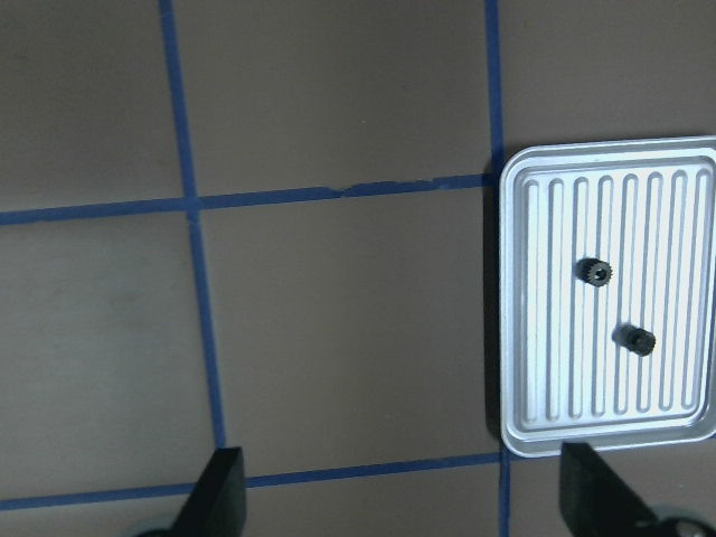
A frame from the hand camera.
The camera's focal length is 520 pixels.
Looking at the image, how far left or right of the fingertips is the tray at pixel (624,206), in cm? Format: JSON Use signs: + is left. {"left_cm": -20.1}
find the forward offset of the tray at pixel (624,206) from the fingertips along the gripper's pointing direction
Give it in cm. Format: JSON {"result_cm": 27.0}
